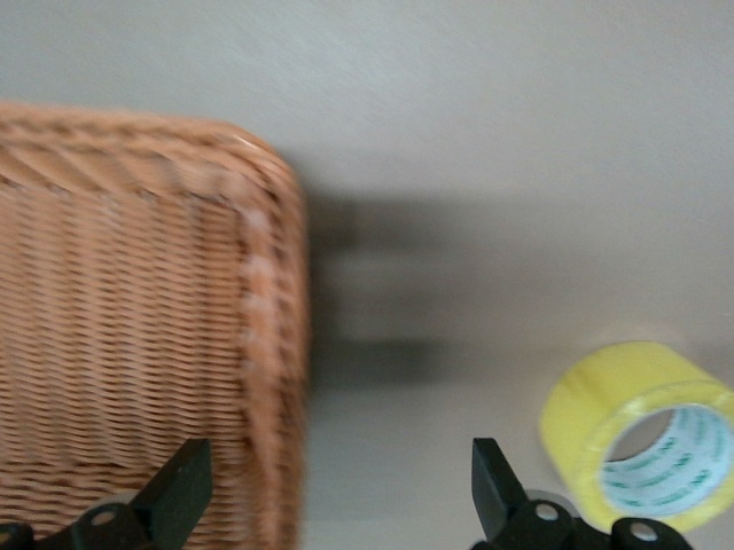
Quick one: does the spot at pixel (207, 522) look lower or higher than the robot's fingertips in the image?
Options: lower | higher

lower

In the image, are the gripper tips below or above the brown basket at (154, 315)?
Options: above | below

below

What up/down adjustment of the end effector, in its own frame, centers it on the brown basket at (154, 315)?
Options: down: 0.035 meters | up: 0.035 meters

up: 0.035 meters

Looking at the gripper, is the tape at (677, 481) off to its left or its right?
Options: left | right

right

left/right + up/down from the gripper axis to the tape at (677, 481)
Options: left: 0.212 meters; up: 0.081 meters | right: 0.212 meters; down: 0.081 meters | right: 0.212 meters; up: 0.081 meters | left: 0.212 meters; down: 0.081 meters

right: 0.212 meters; down: 0.081 meters

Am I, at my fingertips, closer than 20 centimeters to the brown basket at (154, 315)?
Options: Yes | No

Yes

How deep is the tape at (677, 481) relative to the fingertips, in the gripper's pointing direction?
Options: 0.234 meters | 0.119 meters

0.119 meters

